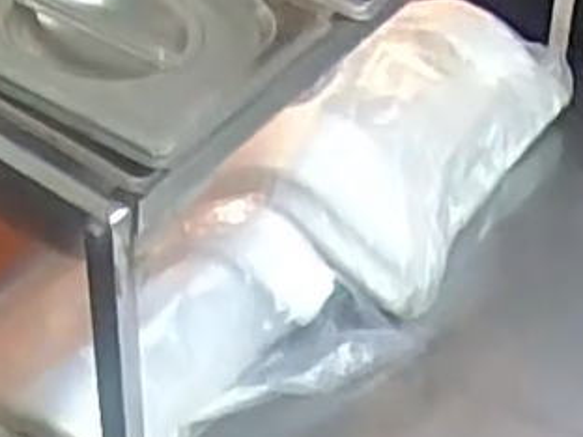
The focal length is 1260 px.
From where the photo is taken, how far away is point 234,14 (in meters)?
0.617

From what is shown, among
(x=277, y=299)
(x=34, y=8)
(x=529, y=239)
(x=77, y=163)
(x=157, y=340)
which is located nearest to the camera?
(x=77, y=163)

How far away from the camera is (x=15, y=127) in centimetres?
52.8

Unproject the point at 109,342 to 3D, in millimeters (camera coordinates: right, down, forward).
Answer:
(-79, 54, 544)

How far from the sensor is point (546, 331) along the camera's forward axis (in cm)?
81.2

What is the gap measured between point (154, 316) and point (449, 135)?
26.7 cm

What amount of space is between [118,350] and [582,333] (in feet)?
1.201

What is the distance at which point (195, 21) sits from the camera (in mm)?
606

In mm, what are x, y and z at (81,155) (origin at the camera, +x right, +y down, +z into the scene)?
(-87, -26, 517)

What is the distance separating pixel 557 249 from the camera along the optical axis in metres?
0.878

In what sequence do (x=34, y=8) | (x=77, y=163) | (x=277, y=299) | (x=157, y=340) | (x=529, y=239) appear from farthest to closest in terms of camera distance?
(x=529, y=239)
(x=277, y=299)
(x=157, y=340)
(x=34, y=8)
(x=77, y=163)

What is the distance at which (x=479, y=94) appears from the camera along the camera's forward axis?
88.7cm

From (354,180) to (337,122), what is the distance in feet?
0.125

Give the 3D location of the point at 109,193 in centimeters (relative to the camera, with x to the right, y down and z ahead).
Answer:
(-7.5, -1.0, 51.3)

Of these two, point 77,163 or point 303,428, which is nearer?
point 77,163

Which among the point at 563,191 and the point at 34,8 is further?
the point at 563,191

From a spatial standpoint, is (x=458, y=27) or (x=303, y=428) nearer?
(x=303, y=428)

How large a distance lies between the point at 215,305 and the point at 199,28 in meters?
0.186

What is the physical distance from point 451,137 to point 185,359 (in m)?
0.264

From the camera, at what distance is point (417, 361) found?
76.9cm

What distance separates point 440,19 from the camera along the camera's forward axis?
919 millimetres

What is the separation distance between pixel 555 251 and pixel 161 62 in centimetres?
39.4

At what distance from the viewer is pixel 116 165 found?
513 millimetres
